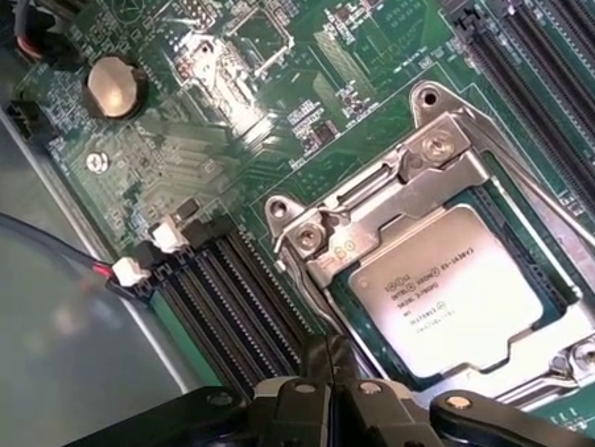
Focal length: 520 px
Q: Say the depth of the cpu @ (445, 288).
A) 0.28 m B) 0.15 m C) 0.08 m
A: B
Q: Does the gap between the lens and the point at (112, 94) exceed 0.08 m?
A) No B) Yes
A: B
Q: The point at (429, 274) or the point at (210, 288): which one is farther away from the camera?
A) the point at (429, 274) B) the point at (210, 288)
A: B
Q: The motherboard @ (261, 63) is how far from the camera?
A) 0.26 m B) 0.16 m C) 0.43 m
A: B
